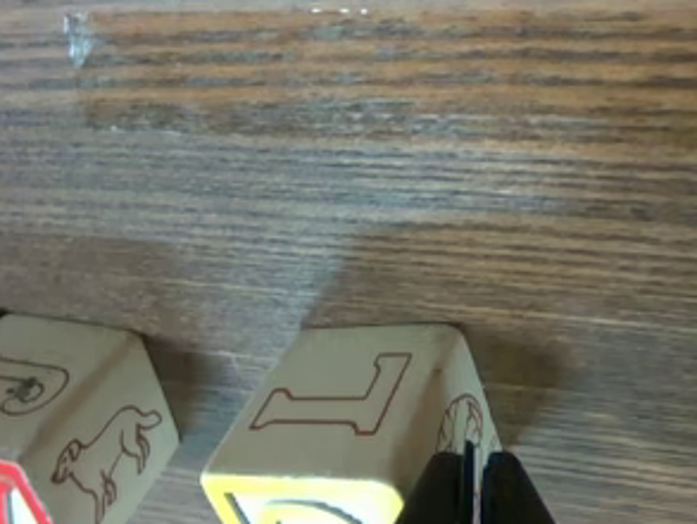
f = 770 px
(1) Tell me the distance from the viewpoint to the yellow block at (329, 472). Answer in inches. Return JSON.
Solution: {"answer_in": 3.8}
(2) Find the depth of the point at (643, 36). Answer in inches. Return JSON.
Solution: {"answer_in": 3.2}
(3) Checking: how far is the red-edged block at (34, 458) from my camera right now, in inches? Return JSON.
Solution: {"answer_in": 4.9}
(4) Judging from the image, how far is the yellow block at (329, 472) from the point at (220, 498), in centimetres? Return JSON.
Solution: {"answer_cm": 1.8}
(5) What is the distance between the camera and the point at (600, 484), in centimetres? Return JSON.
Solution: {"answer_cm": 12.4}
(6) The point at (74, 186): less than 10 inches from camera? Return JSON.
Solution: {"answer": true}
